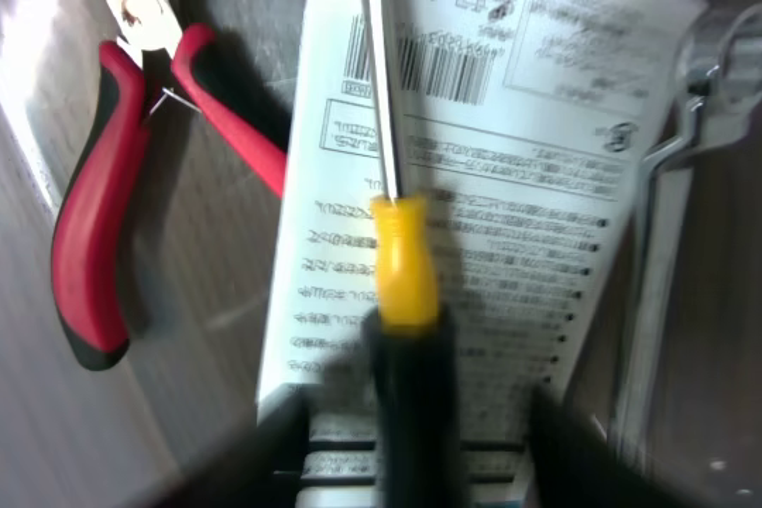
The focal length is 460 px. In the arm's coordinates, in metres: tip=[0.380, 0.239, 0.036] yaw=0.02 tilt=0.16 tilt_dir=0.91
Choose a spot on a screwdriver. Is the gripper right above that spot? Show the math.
Screwdriver: pixel (407, 329)
Spot straight below the gripper: (409, 420)
Gap right in the picture ~ -0.001 m
Gap up in the picture ~ 0.023 m
Picture right, in the arm's axes = (cos(yaw), sin(yaw)) = (cos(0.02), sin(0.02)) = (1.000, 0.020)
Picture up, in the arm's axes = (-sin(yaw), cos(yaw)) = (-0.020, 1.000)
Move = gap right * picture right + gap up * picture up = -0.001 * (1.000, 0.020) + 0.023 * (-0.020, 1.000) = (-0.001, 0.023) m
Goal = tip + move = (0.380, 0.239) + (-0.001, 0.023) = (0.379, 0.262) m
Distance to move = sqrt((-0.001)**2 + 0.023**2) = 0.023 m
Lined up (within 0.02 m)? 0.023 >= 0.02, so no
